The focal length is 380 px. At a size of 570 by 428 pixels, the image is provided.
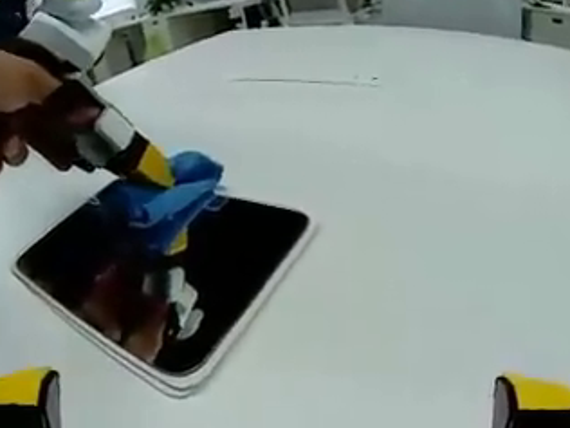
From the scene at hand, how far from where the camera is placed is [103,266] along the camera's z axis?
260 millimetres

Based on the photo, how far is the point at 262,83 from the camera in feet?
1.93

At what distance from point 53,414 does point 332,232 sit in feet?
0.72

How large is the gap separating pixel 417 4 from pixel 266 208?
1126 millimetres

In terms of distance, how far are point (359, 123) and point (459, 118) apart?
0.13 metres

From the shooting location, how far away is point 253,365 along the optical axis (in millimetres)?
190

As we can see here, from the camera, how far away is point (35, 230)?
0.32 meters

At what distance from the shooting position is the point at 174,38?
10.088 ft

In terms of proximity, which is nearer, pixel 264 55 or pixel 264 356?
pixel 264 356

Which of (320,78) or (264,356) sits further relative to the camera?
(320,78)

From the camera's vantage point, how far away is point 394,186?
31.3cm

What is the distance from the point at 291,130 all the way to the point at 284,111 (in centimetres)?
6.7

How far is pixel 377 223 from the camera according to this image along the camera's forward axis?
0.28 metres

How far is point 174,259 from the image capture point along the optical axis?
260 mm

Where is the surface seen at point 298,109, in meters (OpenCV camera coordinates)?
(0.019, -0.134, 0.473)

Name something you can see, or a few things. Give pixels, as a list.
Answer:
- mirror (201,286)

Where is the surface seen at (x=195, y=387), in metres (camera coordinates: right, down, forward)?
(-0.045, 0.091, 0.180)
